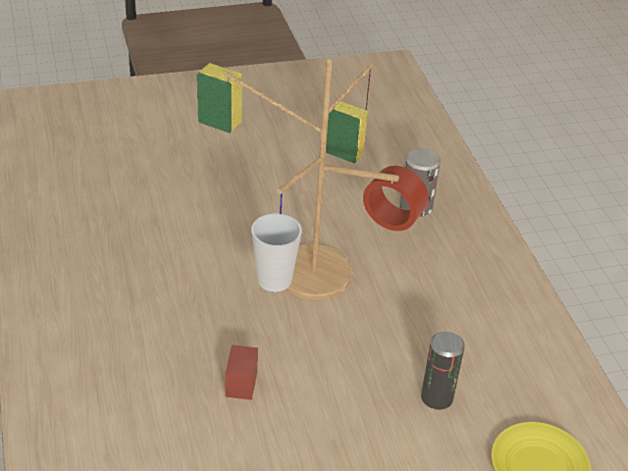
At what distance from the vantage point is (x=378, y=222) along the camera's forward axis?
71.41 inches

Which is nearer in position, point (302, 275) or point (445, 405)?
point (445, 405)

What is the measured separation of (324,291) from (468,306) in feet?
0.843

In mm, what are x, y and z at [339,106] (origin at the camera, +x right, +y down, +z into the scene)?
(44, -226, 1907)

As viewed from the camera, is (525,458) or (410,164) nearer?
(525,458)

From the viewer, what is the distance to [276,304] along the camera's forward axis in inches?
74.92

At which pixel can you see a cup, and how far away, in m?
(276, 257), 1.674 m

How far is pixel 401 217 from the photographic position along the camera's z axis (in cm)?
181.6

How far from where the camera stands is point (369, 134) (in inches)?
90.35

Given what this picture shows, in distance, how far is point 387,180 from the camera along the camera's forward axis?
68.70 inches

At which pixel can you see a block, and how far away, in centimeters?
(241,372), 170.4 centimeters

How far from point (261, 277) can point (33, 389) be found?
40.4 centimetres

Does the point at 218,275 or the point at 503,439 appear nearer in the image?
the point at 503,439

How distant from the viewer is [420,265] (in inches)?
78.70

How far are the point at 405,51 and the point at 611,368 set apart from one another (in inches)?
36.81

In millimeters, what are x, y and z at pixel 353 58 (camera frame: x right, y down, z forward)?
(92, -409, 2517)

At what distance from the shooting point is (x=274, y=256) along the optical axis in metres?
1.673

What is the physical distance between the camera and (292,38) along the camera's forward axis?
2.906m

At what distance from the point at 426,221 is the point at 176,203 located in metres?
0.482
